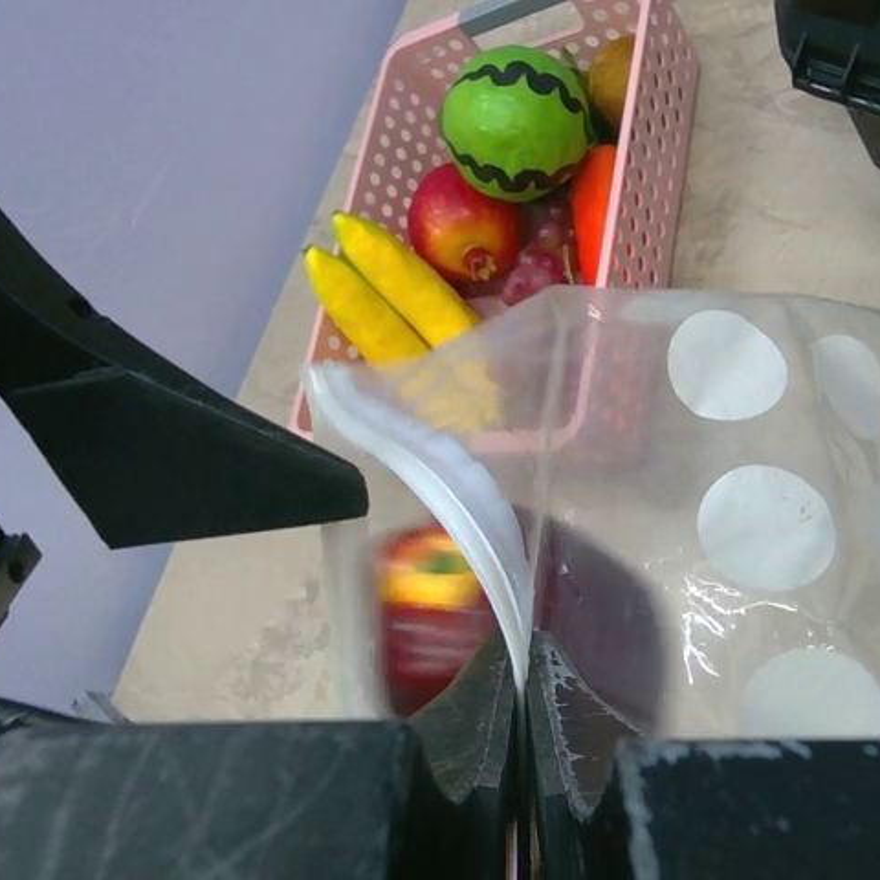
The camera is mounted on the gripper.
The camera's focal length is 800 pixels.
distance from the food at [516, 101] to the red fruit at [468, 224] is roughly 8.5 centimetres
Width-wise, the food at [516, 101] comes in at 7.7 centimetres.
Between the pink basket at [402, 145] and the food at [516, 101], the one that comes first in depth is the food.
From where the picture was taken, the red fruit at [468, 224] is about 47.9 centimetres away.
